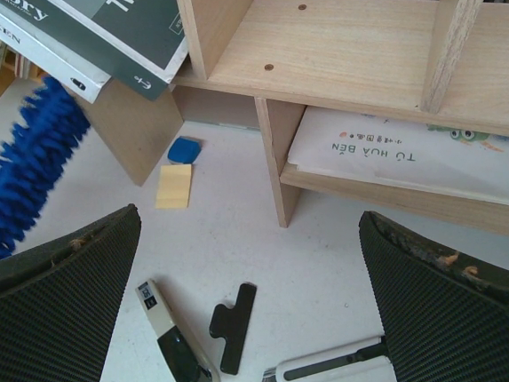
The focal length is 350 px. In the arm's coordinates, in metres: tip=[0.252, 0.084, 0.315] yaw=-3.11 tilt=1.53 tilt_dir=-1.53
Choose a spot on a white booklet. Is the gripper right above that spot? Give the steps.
White booklet: at (472, 164)
Where the gripper would land: (294, 357)
Offset right in the image ~ 0.189 m
Offset up in the image ~ 0.140 m
Image right, in the arm's axes = (cos(yaw), sin(yaw)) = (cos(-3.11), sin(-3.11)) = (-1.000, -0.032)
Image up, in the arm's axes = (-sin(yaw), cos(yaw)) = (0.032, -1.000)
Move = offset right * image right + offset up * image up = 0.189 * (-1.000, -0.032) + 0.140 * (0.032, -1.000) = (-0.185, -0.146) m
Target = tip + move = (0.252, 0.084) + (-0.185, -0.146) = (0.067, -0.062) m
Distance to move = sqrt((-0.185)**2 + (-0.146)**2) = 0.236 m
Lined up (within 0.02 m)? 0.236 >= 0.02, so no
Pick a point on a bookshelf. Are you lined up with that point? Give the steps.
Bookshelf: at (450, 62)
Where the gripper would land: (294, 357)
Offset right in the image ~ 0.118 m
Offset up in the image ~ 0.107 m
Image right, in the arm's axes = (cos(yaw), sin(yaw)) = (cos(-3.11), sin(-3.11)) = (-1.000, -0.032)
Image up, in the arm's axes = (-sin(yaw), cos(yaw)) = (0.032, -1.000)
Move = offset right * image right + offset up * image up = 0.118 * (-1.000, -0.032) + 0.107 * (0.032, -1.000) = (-0.115, -0.111) m
Target = tip + move = (0.252, 0.084) + (-0.115, -0.111) = (0.137, -0.027) m
Distance to move = sqrt((-0.115)**2 + (-0.111)**2) = 0.160 m
Lined up (within 0.02 m)? 0.160 >= 0.02, so no
